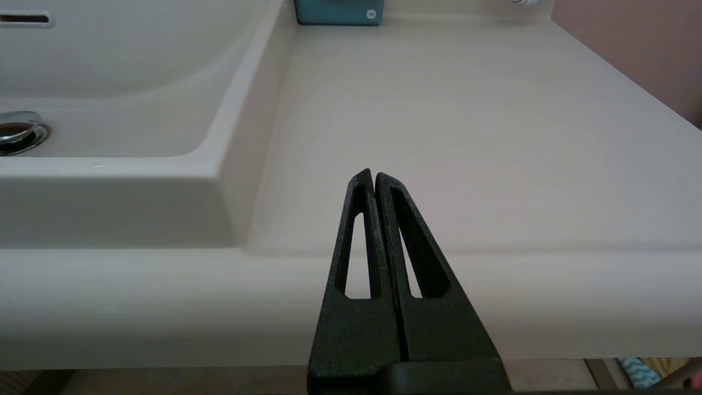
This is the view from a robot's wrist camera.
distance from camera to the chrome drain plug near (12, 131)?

14 inches.

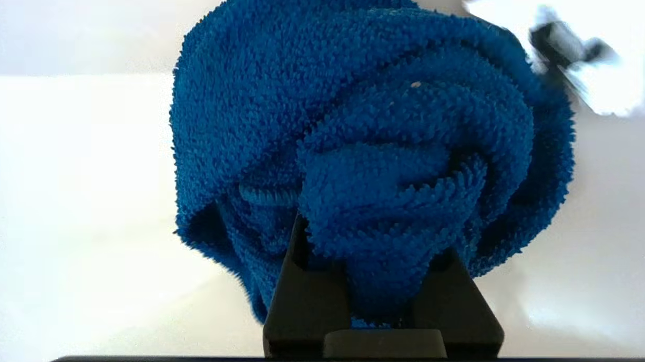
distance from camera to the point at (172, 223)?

7 inches.

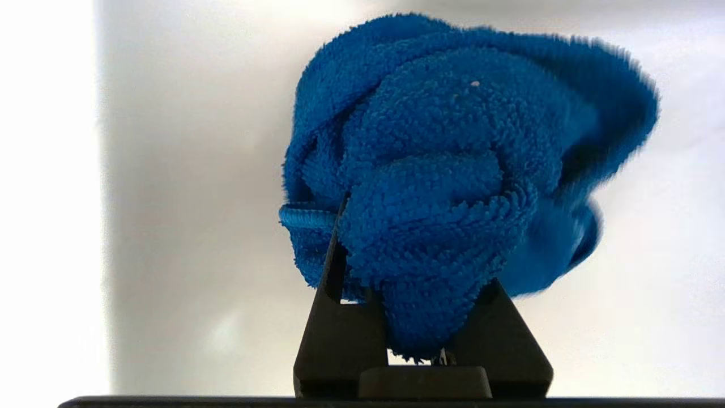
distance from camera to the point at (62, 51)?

7 inches.

